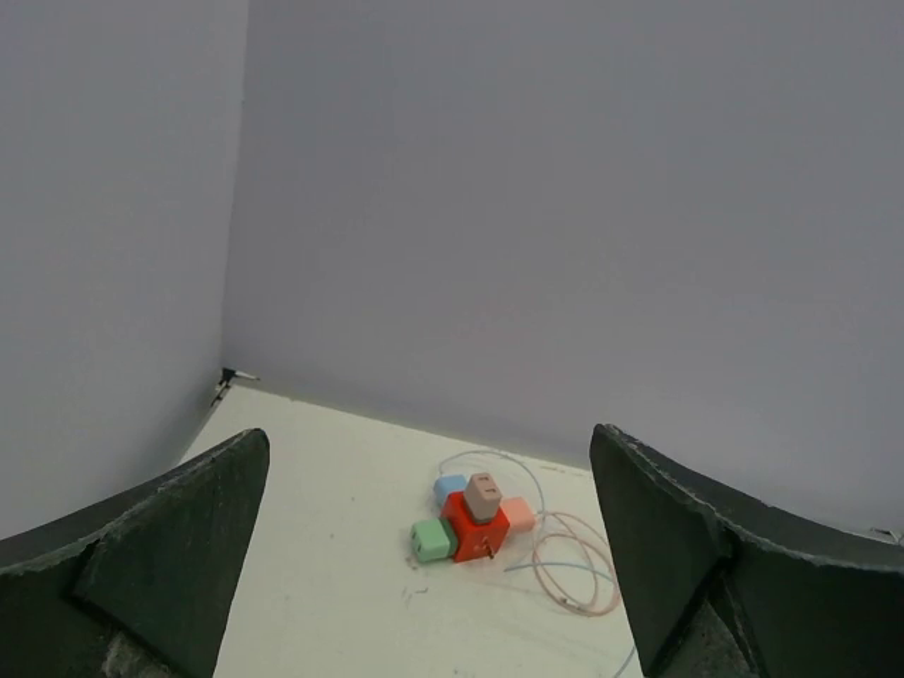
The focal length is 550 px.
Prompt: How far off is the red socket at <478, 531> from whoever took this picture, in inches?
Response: 24.7 inches.

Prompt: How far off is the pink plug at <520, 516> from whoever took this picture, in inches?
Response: 26.4 inches.

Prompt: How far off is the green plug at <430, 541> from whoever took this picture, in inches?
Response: 24.5 inches.

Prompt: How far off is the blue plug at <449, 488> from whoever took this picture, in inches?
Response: 27.5 inches.

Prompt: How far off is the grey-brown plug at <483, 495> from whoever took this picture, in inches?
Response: 24.1 inches.

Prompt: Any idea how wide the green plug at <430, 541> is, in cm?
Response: 4.8 centimetres.

